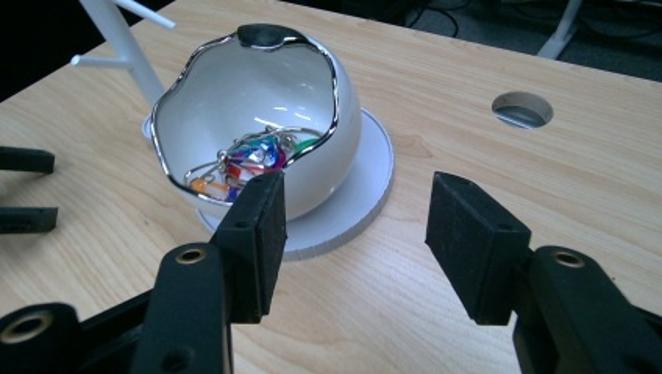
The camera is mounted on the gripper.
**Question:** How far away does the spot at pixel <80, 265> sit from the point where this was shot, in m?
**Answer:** about 0.264 m

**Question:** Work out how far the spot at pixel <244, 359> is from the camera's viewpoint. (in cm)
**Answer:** about 20.7 cm

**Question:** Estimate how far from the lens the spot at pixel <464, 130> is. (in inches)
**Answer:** about 11.6 in

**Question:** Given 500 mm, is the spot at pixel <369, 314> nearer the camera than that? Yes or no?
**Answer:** yes

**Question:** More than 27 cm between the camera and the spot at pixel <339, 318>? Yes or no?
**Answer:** no

